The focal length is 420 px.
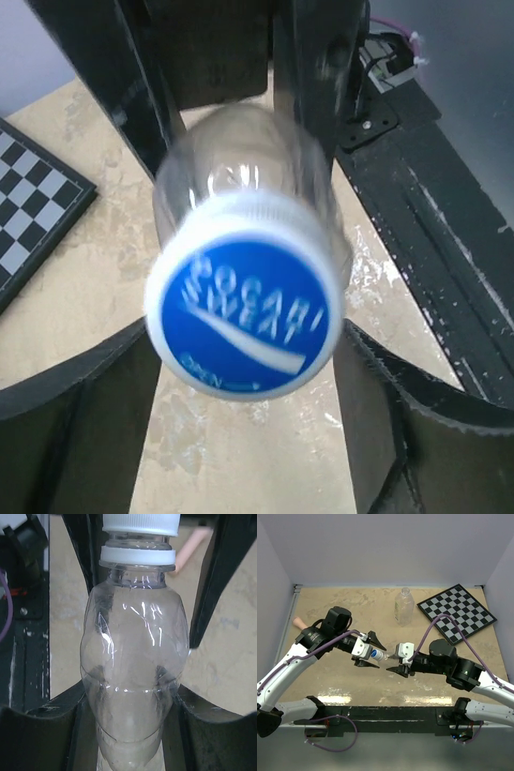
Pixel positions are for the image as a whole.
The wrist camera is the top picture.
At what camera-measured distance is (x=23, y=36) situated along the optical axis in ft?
2.04

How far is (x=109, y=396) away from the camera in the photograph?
9.8 centimetres

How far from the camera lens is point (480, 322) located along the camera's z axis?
373 mm

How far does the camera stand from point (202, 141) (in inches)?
4.35

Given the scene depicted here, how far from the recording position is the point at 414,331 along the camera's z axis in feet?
1.29

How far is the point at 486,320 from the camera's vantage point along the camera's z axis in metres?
0.37

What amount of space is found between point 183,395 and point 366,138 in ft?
1.14

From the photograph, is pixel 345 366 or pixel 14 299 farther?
pixel 14 299

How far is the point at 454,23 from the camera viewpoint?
49.4 centimetres

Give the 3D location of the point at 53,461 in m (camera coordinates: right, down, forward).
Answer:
(-0.036, 0.036, 0.074)

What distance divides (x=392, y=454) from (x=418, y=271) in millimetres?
354

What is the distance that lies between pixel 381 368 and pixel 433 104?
45.1 cm

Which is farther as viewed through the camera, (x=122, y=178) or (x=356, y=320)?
(x=122, y=178)

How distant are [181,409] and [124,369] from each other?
0.35 metres

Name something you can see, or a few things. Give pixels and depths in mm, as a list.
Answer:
- blue cap [245,321]: 58 mm

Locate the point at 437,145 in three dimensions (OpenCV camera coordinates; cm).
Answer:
(19.6, -12.1, 44.5)

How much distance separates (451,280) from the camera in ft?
1.29

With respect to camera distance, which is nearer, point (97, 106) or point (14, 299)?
point (14, 299)
